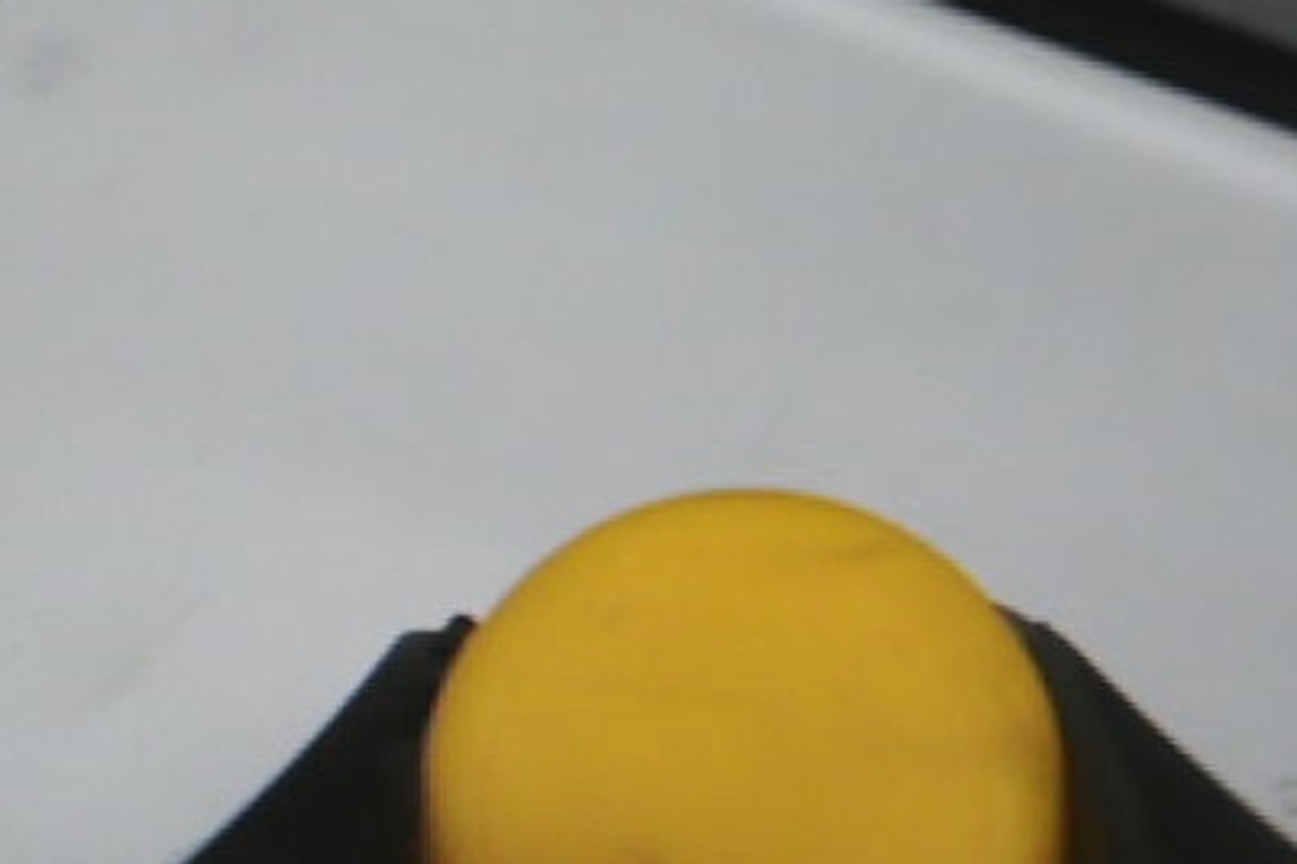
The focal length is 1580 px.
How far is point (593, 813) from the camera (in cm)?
9.1
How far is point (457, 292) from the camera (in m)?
0.24
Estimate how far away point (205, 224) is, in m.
0.23
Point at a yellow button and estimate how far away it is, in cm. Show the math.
Pixel: (745, 765)
Edges: (428, 831), (1059, 831)
Size in the image = 1059 − 428 = 631 px
Real size ≈ 3.7 cm
Depth = focal length × real size / size in the image = 1580 × 3.7 / 631 = 9.3 cm
